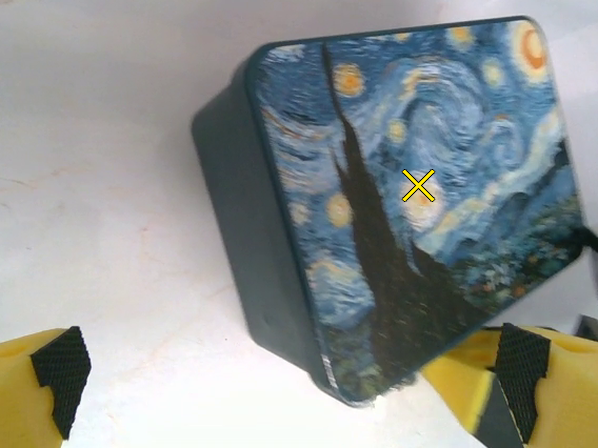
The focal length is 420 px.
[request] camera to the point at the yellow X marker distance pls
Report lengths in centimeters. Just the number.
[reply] 16.0
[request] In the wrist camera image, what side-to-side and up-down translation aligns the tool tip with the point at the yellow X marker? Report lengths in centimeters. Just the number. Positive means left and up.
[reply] -5.0, +0.6
